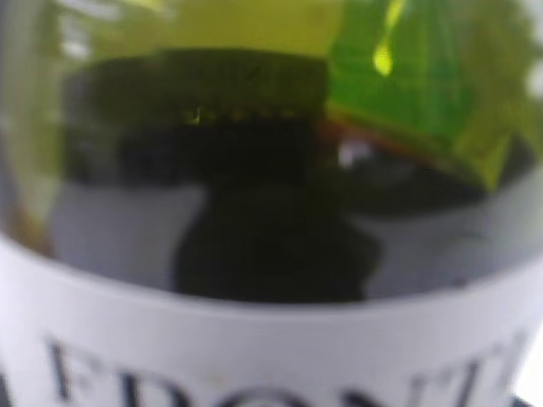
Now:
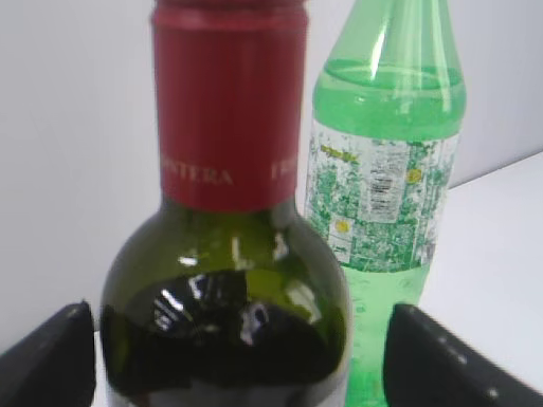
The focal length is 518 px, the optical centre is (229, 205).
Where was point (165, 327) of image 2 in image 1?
moved
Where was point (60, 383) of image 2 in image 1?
on the gripper
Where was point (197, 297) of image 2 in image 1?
moved
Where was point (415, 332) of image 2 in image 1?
on the gripper
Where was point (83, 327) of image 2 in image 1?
on the gripper
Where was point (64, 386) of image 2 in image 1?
on the gripper
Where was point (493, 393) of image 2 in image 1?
on the gripper
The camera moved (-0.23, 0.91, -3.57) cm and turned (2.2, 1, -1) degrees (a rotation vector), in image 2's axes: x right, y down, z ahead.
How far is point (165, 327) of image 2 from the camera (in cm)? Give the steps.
Match in image 1: it moved, so can't triangulate
Depth by eye ~ 9.6 cm
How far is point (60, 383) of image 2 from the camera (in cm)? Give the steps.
Match in image 1: it moves with the camera, so can't triangulate
Depth by eye ~ 9.9 cm
